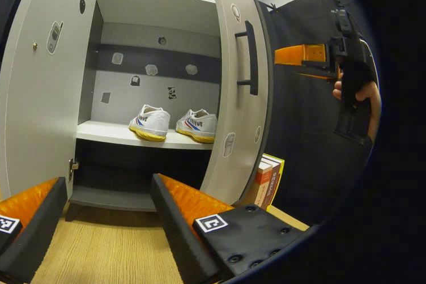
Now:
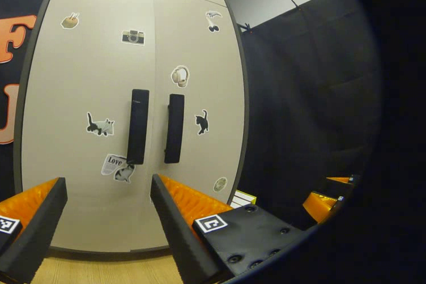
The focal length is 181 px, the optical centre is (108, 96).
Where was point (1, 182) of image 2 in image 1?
hidden
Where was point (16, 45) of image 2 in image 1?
hidden
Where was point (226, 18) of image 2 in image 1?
out of view
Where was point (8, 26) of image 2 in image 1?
hidden
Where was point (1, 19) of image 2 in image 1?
out of view
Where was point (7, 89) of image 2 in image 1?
hidden
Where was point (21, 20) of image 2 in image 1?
out of view
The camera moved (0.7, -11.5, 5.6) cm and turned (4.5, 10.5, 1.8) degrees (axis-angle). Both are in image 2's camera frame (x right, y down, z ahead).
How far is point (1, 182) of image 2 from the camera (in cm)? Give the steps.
Same point in image 1: hidden, so can't triangulate
Estimated depth ≈ 70.7 cm
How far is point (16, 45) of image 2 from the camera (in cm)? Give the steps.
Same point in image 1: hidden, so can't triangulate
Estimated depth ≈ 80.1 cm
